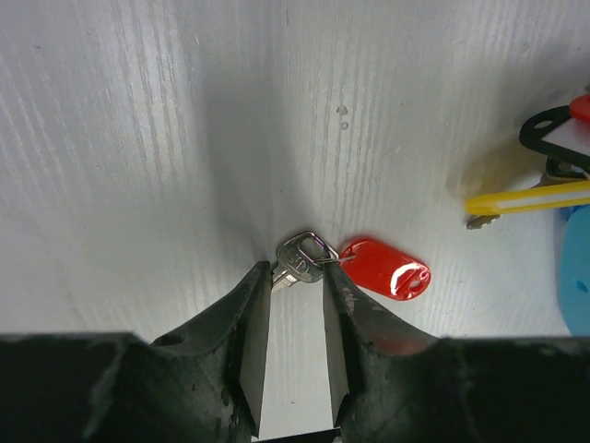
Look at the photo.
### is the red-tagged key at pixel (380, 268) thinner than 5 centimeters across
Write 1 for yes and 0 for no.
1

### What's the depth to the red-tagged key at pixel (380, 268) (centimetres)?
15.6 centimeters

